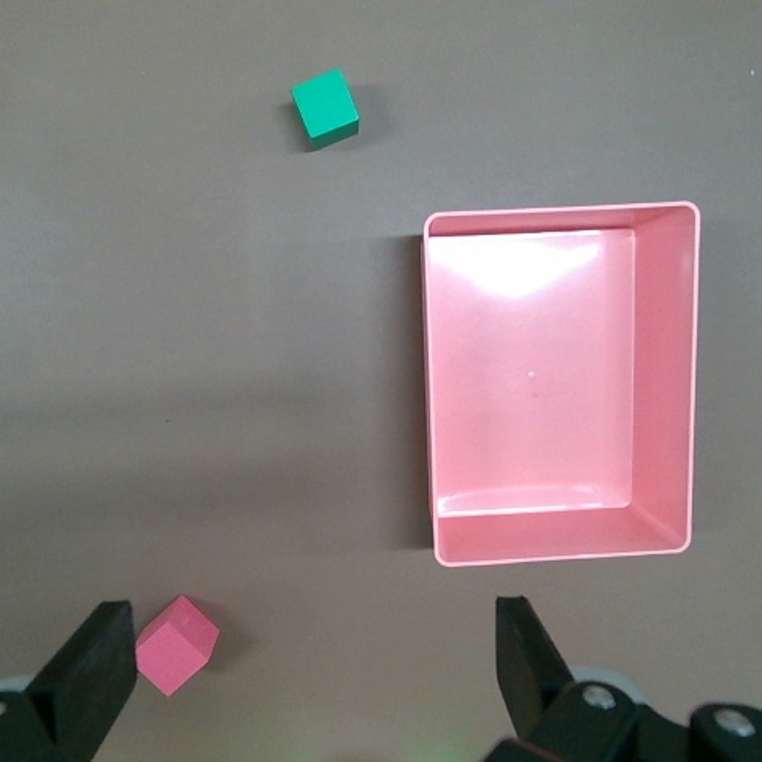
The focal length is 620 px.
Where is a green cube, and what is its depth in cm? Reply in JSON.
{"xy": [323, 99], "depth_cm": 56.1}
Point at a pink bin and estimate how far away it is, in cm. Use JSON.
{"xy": [562, 310], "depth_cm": 63.8}
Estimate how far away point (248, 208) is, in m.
0.624
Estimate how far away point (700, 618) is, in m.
0.689
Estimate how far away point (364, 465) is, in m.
0.662
